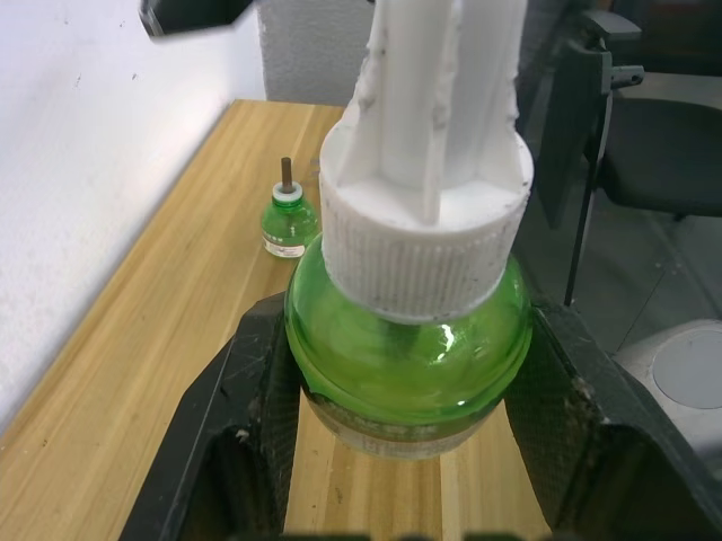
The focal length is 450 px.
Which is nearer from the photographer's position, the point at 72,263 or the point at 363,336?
the point at 363,336

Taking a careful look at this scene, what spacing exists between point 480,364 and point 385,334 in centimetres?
1.6

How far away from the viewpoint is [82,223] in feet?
1.026

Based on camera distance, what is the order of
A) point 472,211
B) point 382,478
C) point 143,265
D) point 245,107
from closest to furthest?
1. point 472,211
2. point 382,478
3. point 143,265
4. point 245,107

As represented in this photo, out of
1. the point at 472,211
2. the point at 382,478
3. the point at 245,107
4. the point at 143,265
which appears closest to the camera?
the point at 472,211

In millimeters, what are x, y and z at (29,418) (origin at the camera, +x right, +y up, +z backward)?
(-189, -86, -255)

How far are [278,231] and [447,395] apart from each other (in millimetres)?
260

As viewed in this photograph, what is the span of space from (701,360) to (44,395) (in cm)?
40.2

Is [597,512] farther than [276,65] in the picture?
No

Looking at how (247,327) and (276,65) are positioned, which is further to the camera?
(276,65)

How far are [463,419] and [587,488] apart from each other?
0.064 feet

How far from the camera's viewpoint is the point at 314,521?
22.0 cm

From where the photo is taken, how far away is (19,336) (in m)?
0.269

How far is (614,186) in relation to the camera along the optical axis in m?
0.853

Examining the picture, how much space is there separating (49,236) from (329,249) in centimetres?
29.6

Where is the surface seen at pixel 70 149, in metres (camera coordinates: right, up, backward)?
(-0.192, 0.080, -0.294)

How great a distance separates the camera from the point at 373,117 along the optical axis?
5.6 cm

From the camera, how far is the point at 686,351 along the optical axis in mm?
281

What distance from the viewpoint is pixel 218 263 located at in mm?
343

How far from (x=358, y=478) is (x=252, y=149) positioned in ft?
1.153

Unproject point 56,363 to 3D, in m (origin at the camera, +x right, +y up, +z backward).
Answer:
(-0.191, -0.060, -0.280)

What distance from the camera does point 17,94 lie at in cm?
25.1

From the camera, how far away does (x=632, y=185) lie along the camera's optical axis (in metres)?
0.832
